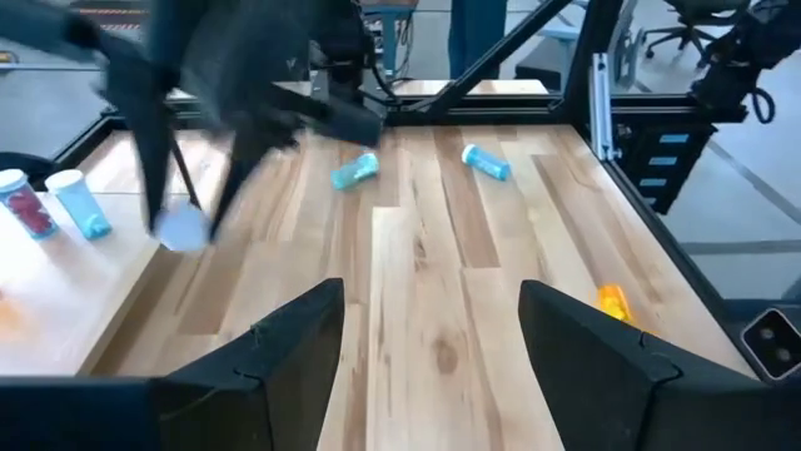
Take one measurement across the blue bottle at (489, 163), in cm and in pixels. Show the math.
Physical size ≈ 6.8 cm
Opposite edges: (463, 151), (508, 173)
Size in the image = √((508 − 463)² + (173 − 151)²) = 50 px
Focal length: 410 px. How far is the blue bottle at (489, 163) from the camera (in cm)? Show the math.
Depth = focal length × physical size ÷ size in the image = 410 × 6.8 ÷ 50 = 55.8 cm
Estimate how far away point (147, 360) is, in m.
0.33
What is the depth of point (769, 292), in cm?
147.7
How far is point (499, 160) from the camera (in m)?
0.53
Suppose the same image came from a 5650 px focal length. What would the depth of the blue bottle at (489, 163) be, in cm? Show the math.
Depth = focal length × physical size ÷ size in the image = 5650 × 6.8 ÷ 50 = 768.4 cm
